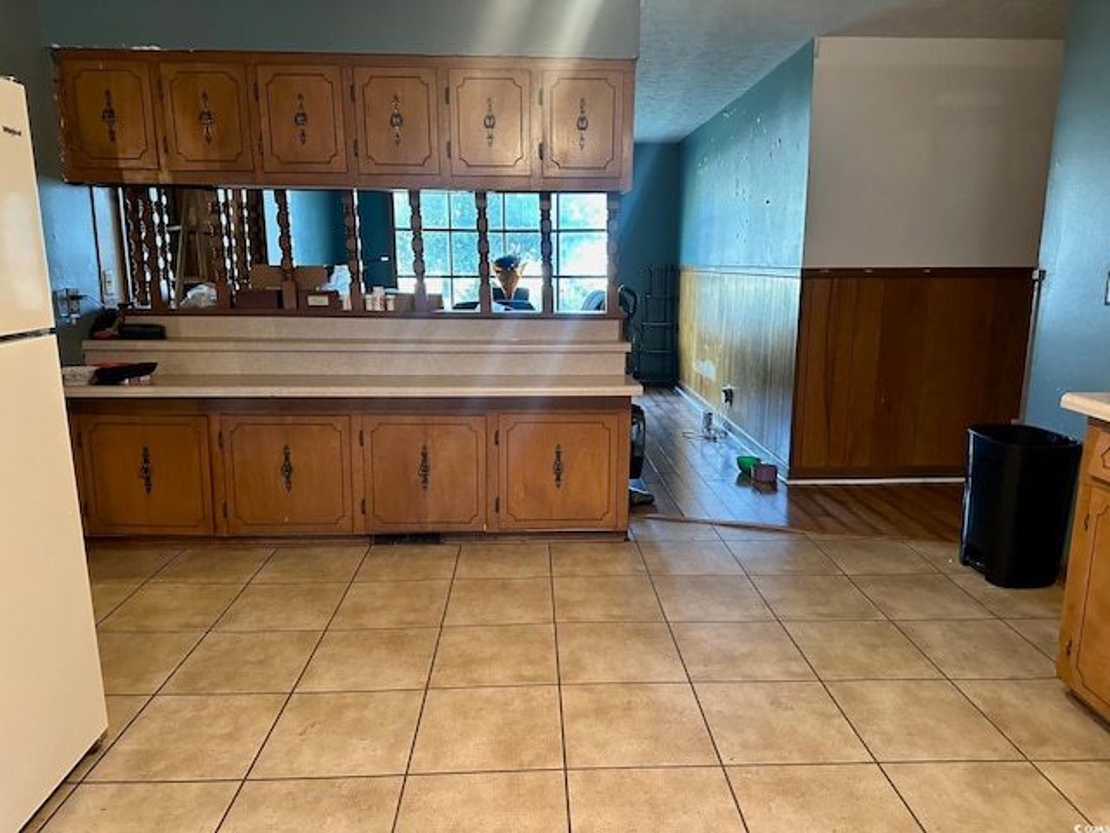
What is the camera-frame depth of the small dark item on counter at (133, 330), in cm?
382.0
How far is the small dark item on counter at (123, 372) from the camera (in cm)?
347.7
